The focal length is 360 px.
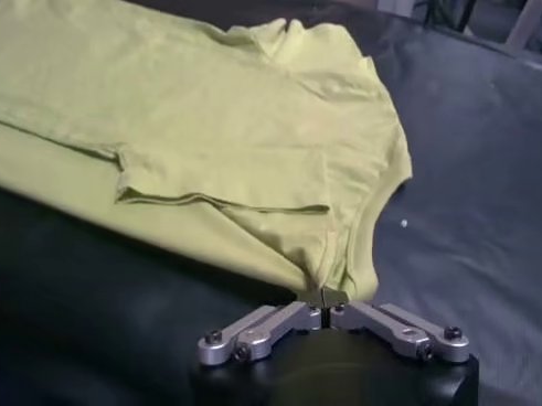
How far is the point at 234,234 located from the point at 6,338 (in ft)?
0.528

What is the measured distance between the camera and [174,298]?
26.5 centimetres

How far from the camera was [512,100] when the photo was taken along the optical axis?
1.397 feet

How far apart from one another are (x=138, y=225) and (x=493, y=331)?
275 millimetres

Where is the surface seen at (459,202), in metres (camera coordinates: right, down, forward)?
(0.175, -0.001, 0.322)

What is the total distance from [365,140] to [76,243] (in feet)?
0.879

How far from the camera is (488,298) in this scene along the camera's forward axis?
10.28 inches

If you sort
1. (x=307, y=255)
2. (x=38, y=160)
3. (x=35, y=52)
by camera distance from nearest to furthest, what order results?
(x=307, y=255) → (x=38, y=160) → (x=35, y=52)

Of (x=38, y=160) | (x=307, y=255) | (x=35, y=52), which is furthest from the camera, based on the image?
(x=35, y=52)

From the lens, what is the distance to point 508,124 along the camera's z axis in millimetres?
397

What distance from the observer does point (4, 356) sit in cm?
24.2

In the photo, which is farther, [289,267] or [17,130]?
[17,130]

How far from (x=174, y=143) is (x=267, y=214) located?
0.411ft

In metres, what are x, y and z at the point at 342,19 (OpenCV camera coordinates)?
(0.111, -0.281, 0.552)

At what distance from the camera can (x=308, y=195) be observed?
30.0 cm

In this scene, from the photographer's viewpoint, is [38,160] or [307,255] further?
[38,160]

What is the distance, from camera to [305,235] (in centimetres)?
27.5

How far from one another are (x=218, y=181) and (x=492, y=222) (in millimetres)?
246

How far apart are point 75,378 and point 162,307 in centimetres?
6.4

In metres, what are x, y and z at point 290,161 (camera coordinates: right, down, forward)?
(0.019, -0.037, 0.331)

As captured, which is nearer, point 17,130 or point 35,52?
point 17,130

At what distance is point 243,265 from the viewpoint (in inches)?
10.43

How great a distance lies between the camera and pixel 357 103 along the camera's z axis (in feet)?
1.295
